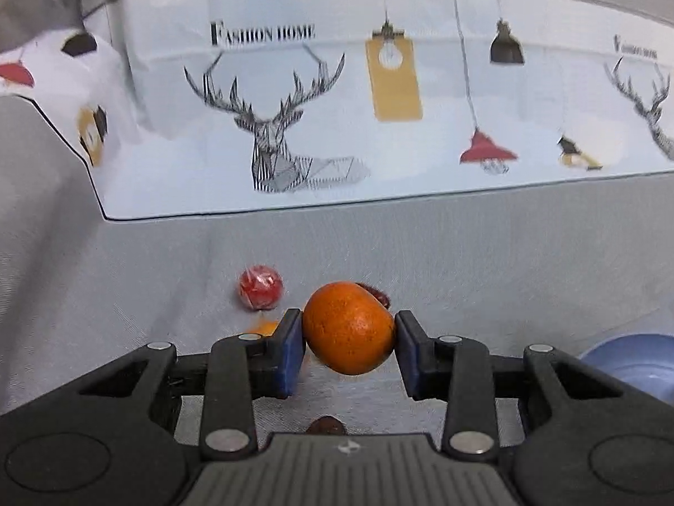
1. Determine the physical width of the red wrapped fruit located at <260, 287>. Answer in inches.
Best guess: 1.3 in.
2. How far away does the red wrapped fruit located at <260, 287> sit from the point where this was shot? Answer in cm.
Somewhere near 27.1 cm.
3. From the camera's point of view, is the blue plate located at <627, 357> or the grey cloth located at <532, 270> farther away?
The grey cloth, it's more distant.
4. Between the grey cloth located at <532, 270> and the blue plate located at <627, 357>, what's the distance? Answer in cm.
Just about 11.8 cm.
